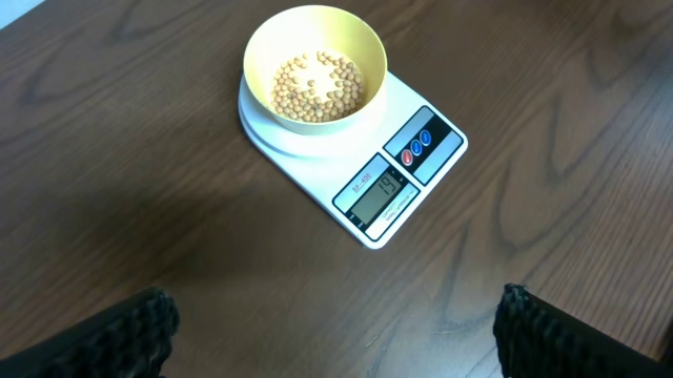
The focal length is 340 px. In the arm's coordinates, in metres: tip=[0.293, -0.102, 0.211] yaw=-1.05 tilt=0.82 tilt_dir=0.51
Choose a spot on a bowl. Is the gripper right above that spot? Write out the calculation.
Bowl: at (309, 29)
Where the gripper would land: (331, 315)
Error right in the image: about -0.026 m
Error up in the image: about 0.248 m
Image right, in the arm's axes = (cos(yaw), sin(yaw)) = (cos(-1.05), sin(-1.05)) = (0.498, -0.867)
Image up, in the arm's axes = (-sin(yaw), cos(yaw)) = (0.867, 0.498)
Move = error right * image right + error up * image up = -0.026 * (0.498, -0.867) + 0.248 * (0.867, 0.498) = (0.202, 0.146) m
Goal = tip + move = (0.293, -0.102) + (0.202, 0.146) = (0.495, 0.044) m
Distance to move = sqrt(0.202^2 + 0.146^2) = 0.249 m
Lined up (within 0.02 m)? 0.249 >= 0.02, so no
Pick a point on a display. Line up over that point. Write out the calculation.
Display: at (384, 189)
Where the gripper would land: (331, 315)
Error right in the image: about 0.046 m
Error up in the image: about 0.110 m
Image right, in the arm's axes = (cos(yaw), sin(yaw)) = (cos(-1.05), sin(-1.05)) = (0.498, -0.867)
Image up, in the arm's axes = (-sin(yaw), cos(yaw)) = (0.867, 0.498)
Move = error right * image right + error up * image up = 0.046 * (0.498, -0.867) + 0.110 * (0.867, 0.498) = (0.118, 0.015) m
Goal = tip + move = (0.293, -0.102) + (0.118, 0.015) = (0.411, -0.087) m
Distance to move = sqrt(0.118^2 + 0.015^2) = 0.119 m
Lined up already (within 0.02 m)? 0.119 >= 0.02, so no
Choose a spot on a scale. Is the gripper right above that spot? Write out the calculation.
Scale: at (370, 168)
Where the gripper would land: (331, 315)
Error right in the image: about 0.034 m
Error up in the image: about 0.129 m
Image right, in the arm's axes = (cos(yaw), sin(yaw)) = (cos(-1.05), sin(-1.05)) = (0.498, -0.867)
Image up, in the arm's axes = (-sin(yaw), cos(yaw)) = (0.867, 0.498)
Move = error right * image right + error up * image up = 0.034 * (0.498, -0.867) + 0.129 * (0.867, 0.498) = (0.129, 0.035) m
Goal = tip + move = (0.293, -0.102) + (0.129, 0.035) = (0.422, -0.067) m
Distance to move = sqrt(0.129^2 + 0.035^2) = 0.134 m
Lined up (within 0.02 m)? 0.134 >= 0.02, so no
